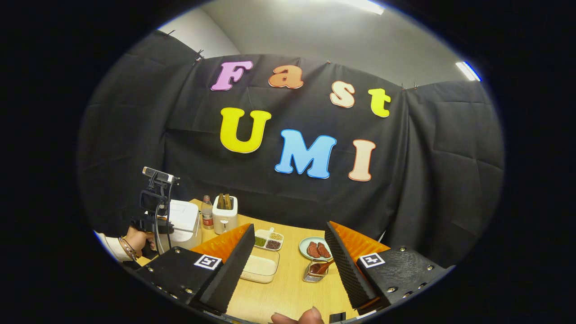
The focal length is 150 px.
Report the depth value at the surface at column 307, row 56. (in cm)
79.0 centimeters
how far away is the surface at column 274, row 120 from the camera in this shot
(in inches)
32.9 inches
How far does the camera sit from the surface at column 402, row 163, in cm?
77.3 centimeters
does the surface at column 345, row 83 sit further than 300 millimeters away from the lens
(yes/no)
yes
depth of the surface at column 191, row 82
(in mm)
745 millimeters
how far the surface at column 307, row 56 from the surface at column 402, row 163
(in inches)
44.3 inches
